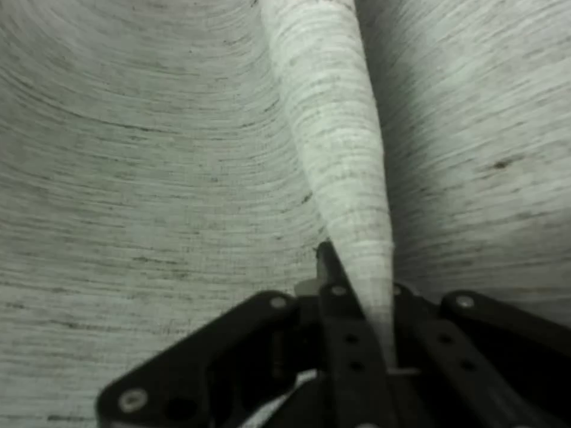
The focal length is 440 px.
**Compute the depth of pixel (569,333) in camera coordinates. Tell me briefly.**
11.1 cm or so.

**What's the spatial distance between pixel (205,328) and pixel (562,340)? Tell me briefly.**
Roughly 8.5 cm.

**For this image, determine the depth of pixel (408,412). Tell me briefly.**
8.6 cm from the camera.

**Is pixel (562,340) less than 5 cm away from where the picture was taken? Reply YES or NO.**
NO

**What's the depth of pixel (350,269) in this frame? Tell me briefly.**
Estimated at 14.1 cm.

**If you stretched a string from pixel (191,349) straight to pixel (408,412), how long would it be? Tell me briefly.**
Somewhere around 4.8 cm.

